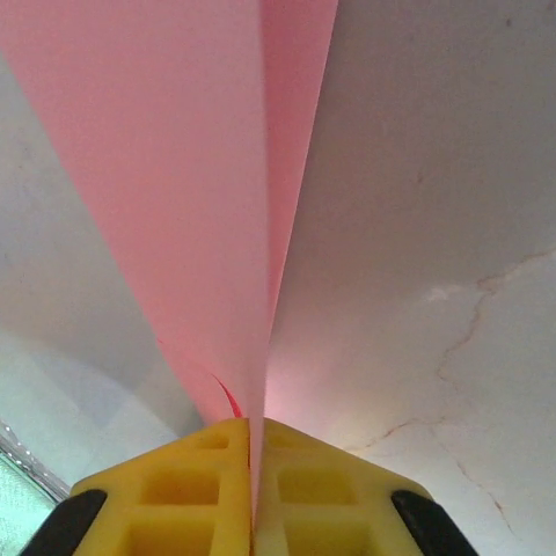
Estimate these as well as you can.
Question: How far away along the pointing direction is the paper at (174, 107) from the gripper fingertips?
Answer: 2.6 cm more.

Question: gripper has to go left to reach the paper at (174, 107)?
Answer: Yep

